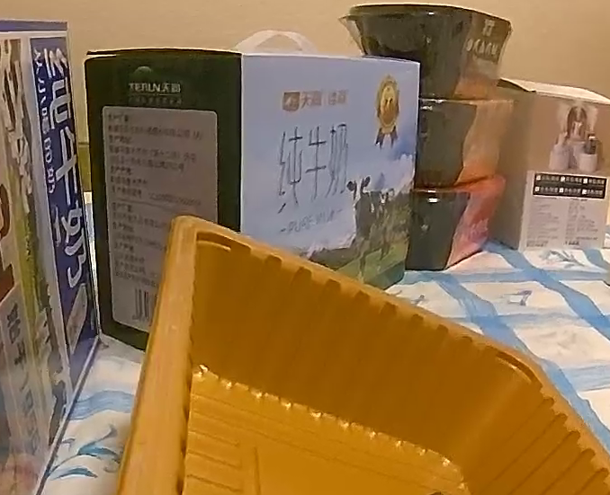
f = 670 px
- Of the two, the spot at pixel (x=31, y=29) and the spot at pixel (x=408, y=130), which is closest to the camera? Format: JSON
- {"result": "spot at pixel (x=31, y=29)"}
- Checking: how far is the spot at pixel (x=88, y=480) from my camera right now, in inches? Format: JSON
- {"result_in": 12.0}
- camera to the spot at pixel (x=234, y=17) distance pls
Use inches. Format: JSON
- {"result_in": 47.2}
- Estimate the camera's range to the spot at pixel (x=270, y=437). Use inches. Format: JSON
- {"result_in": 11.5}
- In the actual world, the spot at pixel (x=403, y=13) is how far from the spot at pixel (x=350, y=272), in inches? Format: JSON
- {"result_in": 9.9}
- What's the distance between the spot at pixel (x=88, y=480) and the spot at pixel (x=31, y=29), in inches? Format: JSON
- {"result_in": 9.1}
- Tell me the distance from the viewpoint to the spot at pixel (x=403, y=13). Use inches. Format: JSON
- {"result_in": 23.2}
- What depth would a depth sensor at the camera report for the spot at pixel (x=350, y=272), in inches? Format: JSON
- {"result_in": 20.4}
